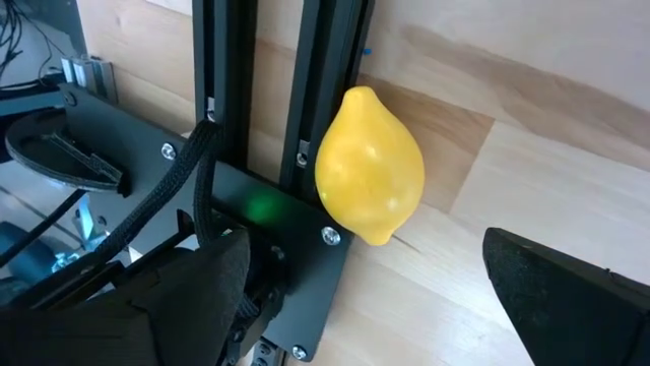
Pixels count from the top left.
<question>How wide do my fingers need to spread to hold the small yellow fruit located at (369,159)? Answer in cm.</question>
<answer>5 cm, roughly.</answer>
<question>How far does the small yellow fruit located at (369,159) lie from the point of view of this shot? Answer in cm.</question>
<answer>Somewhere near 12 cm.</answer>
